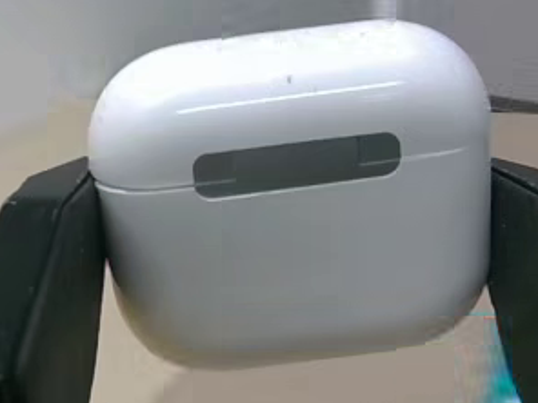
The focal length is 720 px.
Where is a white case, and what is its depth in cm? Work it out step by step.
Pixel: (291, 178)
Edges: (105, 218), (488, 171)
Size in the image = √((488 − 105)² + (218 − 171)²) = 386 px
Actual size ≈ 4.7 cm
Distance = focal length × actual size / size in the image = 720 × 4.7 / 386 = 8.8 cm
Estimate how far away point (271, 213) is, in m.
0.085
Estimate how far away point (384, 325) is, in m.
0.089
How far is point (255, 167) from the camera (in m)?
0.083
